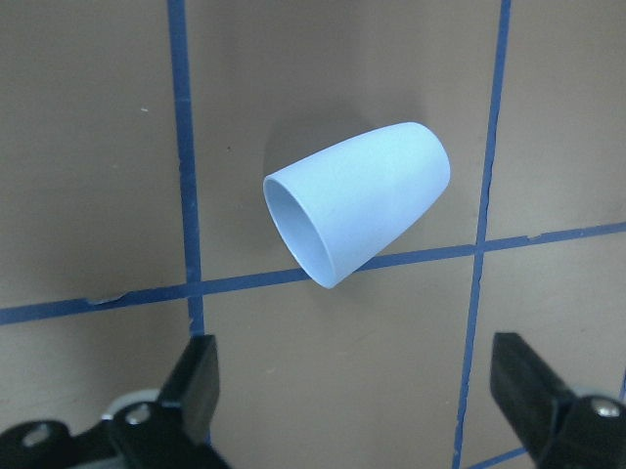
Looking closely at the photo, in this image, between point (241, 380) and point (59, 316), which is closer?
point (59, 316)

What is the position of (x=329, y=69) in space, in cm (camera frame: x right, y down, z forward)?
(0.7, -9.7, 26.9)

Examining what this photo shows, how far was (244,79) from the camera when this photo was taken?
0.816 ft

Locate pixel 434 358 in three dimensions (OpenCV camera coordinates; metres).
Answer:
(0.093, 0.098, 0.358)

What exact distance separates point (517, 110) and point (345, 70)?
5.92 inches

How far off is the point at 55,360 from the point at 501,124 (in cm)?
32.9

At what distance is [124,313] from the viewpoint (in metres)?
0.253

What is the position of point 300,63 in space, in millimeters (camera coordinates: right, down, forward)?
(-10, -98, 261)

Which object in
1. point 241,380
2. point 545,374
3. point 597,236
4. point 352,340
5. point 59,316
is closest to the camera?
point 545,374

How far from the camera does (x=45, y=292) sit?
0.760 feet

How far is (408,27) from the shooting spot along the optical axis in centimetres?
28.6

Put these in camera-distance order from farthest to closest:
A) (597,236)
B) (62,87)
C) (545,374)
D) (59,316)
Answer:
(597,236), (59,316), (62,87), (545,374)

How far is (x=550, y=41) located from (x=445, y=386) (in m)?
0.282

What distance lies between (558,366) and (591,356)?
47 millimetres

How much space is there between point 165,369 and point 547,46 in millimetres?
353

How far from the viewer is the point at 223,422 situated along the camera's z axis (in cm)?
28.8

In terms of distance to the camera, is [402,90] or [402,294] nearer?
[402,90]

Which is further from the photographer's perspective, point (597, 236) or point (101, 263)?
point (597, 236)

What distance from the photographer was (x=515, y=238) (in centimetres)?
37.0

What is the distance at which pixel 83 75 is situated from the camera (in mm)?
217

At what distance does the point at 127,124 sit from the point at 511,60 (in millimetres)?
267

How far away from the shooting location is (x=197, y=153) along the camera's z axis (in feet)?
0.811

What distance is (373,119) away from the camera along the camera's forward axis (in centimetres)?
28.8
